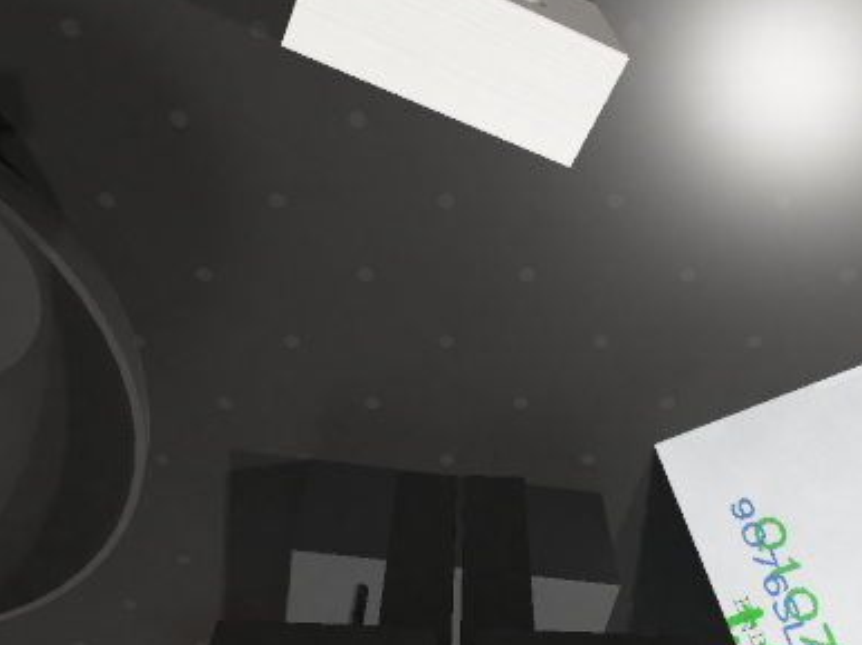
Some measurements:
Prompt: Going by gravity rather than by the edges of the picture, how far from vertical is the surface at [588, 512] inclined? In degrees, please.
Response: 0

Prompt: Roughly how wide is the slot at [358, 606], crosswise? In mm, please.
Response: 5

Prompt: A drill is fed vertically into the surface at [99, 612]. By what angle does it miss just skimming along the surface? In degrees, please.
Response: 90

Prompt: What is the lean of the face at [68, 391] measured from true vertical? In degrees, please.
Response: 50

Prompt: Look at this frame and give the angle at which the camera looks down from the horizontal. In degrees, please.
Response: 58

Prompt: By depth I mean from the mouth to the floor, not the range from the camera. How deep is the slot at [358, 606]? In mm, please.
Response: 5

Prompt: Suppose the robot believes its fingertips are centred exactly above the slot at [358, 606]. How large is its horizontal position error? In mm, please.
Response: 148

